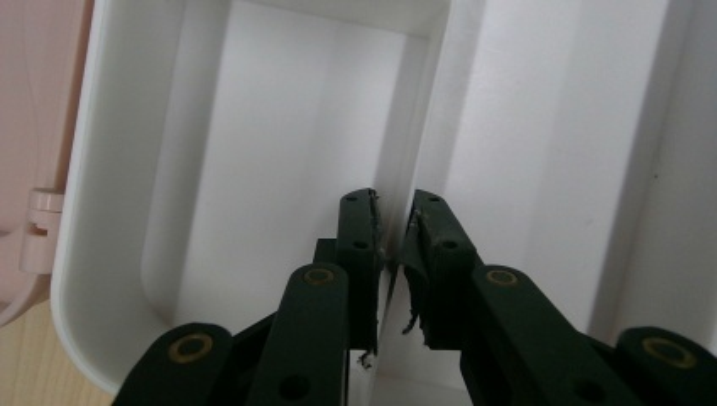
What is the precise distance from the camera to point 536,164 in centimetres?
16.5

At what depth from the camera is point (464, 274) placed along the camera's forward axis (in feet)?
0.247

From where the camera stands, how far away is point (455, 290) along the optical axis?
0.076 m

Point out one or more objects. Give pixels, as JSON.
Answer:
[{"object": "thin white divider wall", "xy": [425, 110]}]
